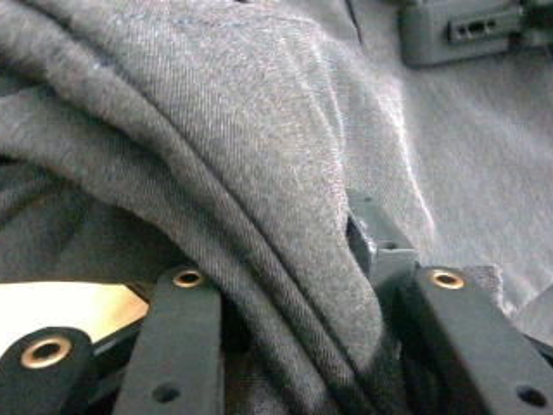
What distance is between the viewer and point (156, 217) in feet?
0.250

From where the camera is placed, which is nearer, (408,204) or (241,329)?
(241,329)

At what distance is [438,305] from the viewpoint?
0.068 metres

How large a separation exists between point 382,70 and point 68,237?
13.3cm

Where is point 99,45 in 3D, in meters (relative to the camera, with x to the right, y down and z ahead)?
(-0.034, -0.031, 0.071)

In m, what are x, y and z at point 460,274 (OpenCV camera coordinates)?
(0.038, 0.014, 0.078)

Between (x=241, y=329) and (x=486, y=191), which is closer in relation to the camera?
(x=241, y=329)

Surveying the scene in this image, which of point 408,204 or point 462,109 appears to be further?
point 462,109

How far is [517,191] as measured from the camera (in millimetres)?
167

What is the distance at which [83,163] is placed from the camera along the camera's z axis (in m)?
0.077

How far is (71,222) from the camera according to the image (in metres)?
0.092

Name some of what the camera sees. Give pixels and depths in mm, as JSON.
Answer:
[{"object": "cloth", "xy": [258, 199], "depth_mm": 71}]

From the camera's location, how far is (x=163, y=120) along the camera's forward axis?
71mm

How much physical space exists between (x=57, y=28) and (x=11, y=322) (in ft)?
0.473

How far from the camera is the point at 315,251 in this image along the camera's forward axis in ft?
0.239

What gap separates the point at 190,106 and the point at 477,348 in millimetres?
63

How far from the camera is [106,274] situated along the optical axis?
94 millimetres

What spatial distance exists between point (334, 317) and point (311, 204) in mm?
22
